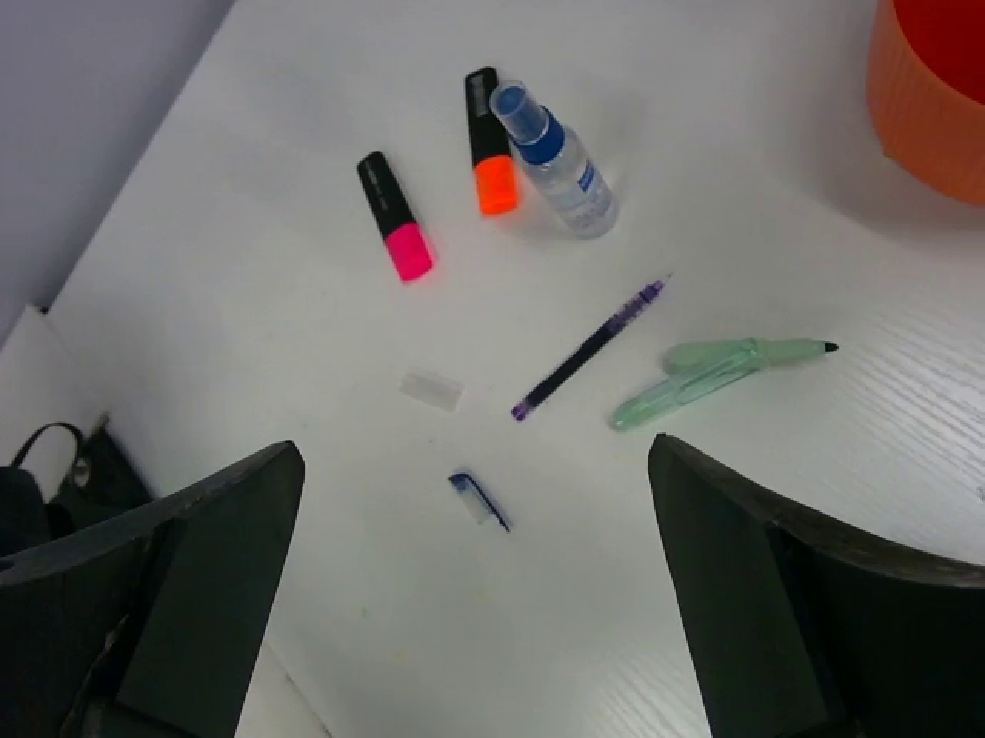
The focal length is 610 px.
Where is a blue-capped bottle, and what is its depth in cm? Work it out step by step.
Pixel: (559, 168)
Opposite edges: (526, 174), (579, 141)
Size in pixels = √((579 - 526)² + (174 - 141)²) = 62 px
Physical size ≈ 2.9 cm
Depth = focal length · physical size / size in pixels = 610 · 2.9 / 62 = 28.5 cm
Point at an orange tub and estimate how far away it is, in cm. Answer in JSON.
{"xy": [928, 42], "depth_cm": 29.6}
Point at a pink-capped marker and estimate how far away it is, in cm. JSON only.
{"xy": [402, 234], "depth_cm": 40.4}
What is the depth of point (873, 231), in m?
0.301
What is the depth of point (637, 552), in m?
0.324
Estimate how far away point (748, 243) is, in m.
0.325
